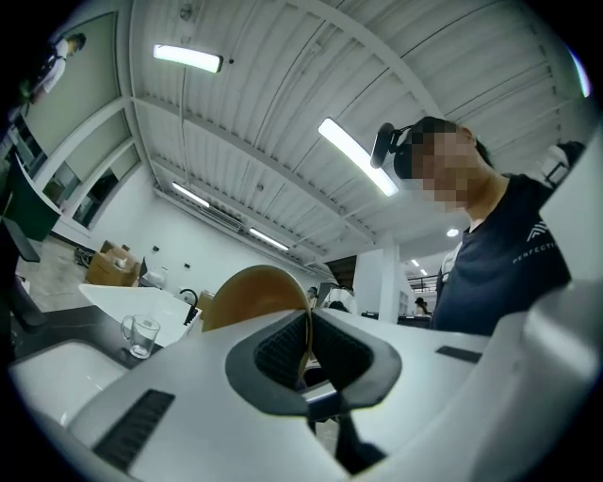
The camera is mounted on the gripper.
From where the camera stands, is pixel x=268, y=227 or pixel x=298, y=189 closer?
Answer:
Pixel x=298, y=189
Depth estimate for pixel x=319, y=196, please.
Answer:
~2.38 metres
Which of the two, pixel x=375, y=258 or pixel x=284, y=185, is further from the camera?
Answer:
Pixel x=375, y=258
Tell me the distance between the camera and pixel x=332, y=182.
Answer:
~2.18 metres
How far away from the viewer does pixel x=207, y=163 sit?
Answer:
~2.44 metres
how far between pixel x=332, y=182 and pixel x=207, y=163
Answer:
~2.57 metres
Judging from the image, how far is pixel x=375, y=258 from pixel x=284, y=185?
Answer:
~2.55 metres
How far is it from pixel x=319, y=196 over to pixel x=268, y=227?
Answer:
~1.79 metres
